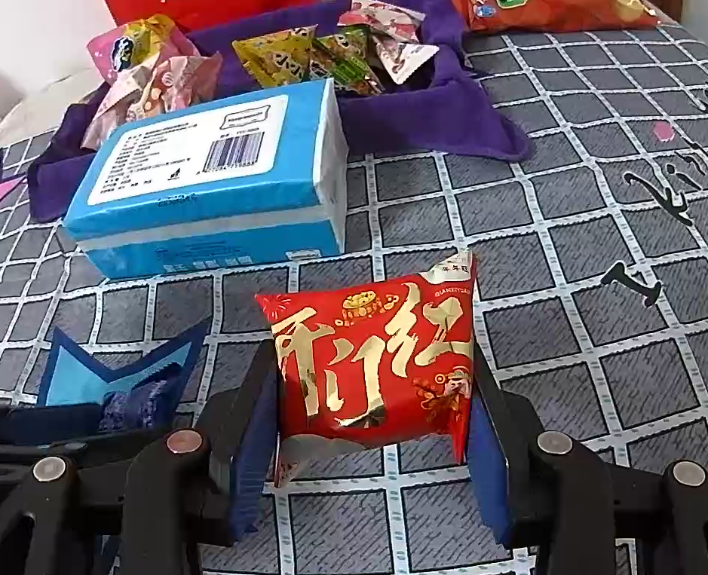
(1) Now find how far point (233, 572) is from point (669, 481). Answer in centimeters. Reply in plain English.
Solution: approx 15.7 centimetres
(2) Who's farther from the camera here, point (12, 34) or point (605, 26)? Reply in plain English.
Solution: Probably point (12, 34).
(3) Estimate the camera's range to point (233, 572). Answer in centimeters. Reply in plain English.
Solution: It's 15.4 centimetres away.
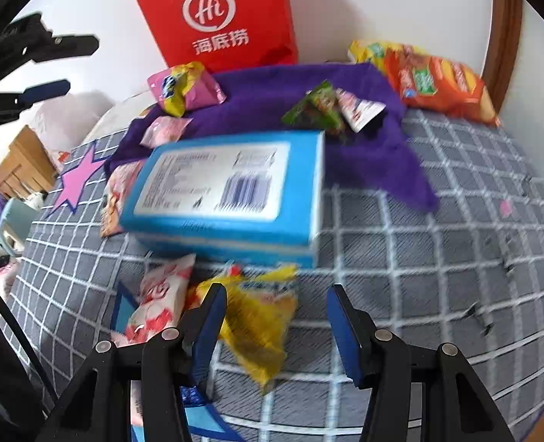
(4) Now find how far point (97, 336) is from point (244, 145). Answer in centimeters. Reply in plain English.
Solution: approx 22.4 centimetres
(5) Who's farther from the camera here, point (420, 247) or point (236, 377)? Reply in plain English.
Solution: Probably point (420, 247).
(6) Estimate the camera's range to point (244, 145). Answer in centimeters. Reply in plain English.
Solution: It's 16.9 centimetres away.
